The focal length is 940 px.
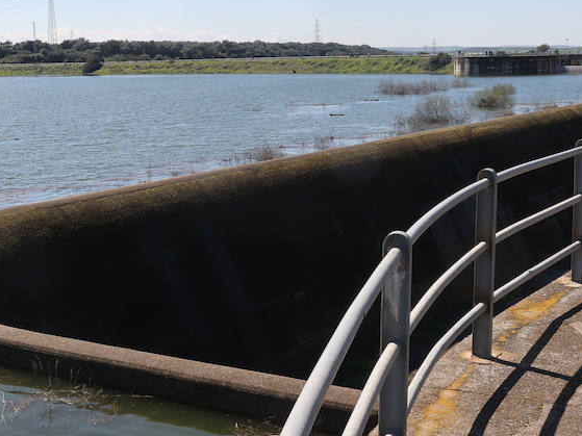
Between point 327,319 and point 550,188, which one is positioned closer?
point 327,319

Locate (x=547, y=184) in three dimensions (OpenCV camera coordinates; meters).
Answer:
(4.84, -0.63, 18.05)

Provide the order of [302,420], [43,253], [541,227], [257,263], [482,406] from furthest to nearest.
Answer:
[541,227], [257,263], [43,253], [482,406], [302,420]

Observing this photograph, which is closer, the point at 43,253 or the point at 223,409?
the point at 223,409

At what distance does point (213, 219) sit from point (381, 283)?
7729mm

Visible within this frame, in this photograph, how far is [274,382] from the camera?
6311 millimetres

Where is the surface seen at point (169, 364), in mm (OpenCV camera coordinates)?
(-887, 1067, 6773)

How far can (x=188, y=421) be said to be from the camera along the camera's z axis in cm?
645

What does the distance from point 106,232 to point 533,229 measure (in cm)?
959

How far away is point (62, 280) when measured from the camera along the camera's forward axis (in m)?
9.29

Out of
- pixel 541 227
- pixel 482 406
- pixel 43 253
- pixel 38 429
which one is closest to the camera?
pixel 482 406

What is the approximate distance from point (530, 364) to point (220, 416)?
6.98 ft

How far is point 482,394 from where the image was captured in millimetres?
5211

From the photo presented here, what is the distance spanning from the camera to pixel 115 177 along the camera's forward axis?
88.3ft

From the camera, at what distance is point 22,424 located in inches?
257

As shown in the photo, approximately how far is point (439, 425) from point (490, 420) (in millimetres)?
272

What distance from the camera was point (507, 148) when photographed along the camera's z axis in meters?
17.8

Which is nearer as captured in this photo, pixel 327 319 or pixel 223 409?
pixel 223 409

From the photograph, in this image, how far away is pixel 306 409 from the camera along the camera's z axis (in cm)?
203

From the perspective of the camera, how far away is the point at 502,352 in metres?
5.95

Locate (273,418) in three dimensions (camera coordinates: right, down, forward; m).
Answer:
(-0.12, 1.34, 6.27)

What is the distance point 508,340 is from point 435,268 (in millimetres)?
7844

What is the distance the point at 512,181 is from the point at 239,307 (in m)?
8.11
